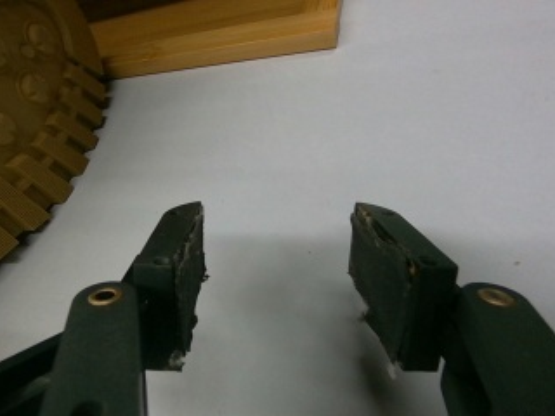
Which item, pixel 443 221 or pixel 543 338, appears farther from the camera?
pixel 443 221

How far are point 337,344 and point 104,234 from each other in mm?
105

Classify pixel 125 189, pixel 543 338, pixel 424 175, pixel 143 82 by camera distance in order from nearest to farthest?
pixel 543 338 < pixel 424 175 < pixel 125 189 < pixel 143 82

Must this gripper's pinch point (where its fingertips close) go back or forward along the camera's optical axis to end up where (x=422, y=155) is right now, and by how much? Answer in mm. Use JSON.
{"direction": "forward", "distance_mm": 26}

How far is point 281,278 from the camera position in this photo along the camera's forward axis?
0.404 feet

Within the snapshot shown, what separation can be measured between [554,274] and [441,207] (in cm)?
3.4

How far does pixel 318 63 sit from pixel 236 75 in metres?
0.043

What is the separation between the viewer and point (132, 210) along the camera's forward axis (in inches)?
6.24

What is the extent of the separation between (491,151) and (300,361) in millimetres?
94

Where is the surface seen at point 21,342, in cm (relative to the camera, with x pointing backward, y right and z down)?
(-12.6, -9.1, 4.8)

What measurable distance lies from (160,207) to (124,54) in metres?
0.123

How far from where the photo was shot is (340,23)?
20.2cm

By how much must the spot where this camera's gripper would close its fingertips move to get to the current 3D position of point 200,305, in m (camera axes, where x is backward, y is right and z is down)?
(-0.012, -0.025, 0.026)

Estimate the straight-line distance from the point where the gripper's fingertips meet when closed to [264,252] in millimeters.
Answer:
20

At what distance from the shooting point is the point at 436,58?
167mm

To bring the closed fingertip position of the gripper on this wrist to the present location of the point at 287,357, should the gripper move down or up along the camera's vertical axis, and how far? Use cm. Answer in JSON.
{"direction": "down", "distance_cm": 3.6}

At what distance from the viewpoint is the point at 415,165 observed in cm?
13.7

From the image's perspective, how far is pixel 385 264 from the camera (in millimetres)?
77

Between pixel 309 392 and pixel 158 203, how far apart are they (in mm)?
96

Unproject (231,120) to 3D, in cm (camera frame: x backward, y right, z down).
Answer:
(-17.8, -2.2, -4.2)

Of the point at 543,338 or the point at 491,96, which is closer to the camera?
the point at 543,338

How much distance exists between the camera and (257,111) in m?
0.176

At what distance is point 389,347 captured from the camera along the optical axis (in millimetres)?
76

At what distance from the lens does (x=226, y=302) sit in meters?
0.123

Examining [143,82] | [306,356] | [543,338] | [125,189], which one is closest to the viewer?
[543,338]

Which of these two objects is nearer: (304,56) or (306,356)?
(306,356)

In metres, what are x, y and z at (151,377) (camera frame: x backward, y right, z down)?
(-0.109, -0.037, 0.050)
